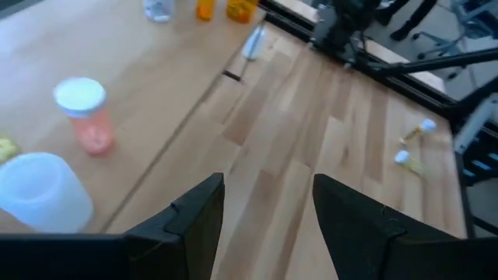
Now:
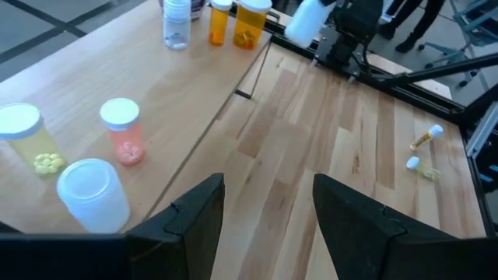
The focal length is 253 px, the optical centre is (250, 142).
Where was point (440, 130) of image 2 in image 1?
[431, 124]
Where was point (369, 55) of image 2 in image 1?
[367, 42]
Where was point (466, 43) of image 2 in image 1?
[460, 34]
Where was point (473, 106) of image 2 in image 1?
[465, 101]
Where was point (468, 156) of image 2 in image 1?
[455, 152]
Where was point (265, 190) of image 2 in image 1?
[250, 180]
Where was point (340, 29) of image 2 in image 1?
[339, 12]
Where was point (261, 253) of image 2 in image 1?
[242, 246]
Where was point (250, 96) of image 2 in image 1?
[240, 78]
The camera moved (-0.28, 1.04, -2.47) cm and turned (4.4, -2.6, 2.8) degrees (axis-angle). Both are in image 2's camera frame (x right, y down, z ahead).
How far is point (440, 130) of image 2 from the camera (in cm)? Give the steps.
Same point in image 1: (431, 124)
Lens distortion: small
Without the rotation = (431, 124) rotated by (-4.4, 2.6, -2.8) degrees = (448, 134)
Parallax in x = 448 - 440 = 8 px, too small to triangulate
Estimated depth ≈ 50.6 cm
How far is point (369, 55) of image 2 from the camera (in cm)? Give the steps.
Same point in image 1: (367, 42)
Lens distortion: small
Without the rotation = (367, 42) rotated by (-4.4, 2.6, -2.8) degrees = (373, 56)
Parallax in x = 373 - 369 = 4 px, too small to triangulate
Estimated depth ≈ 72.4 cm
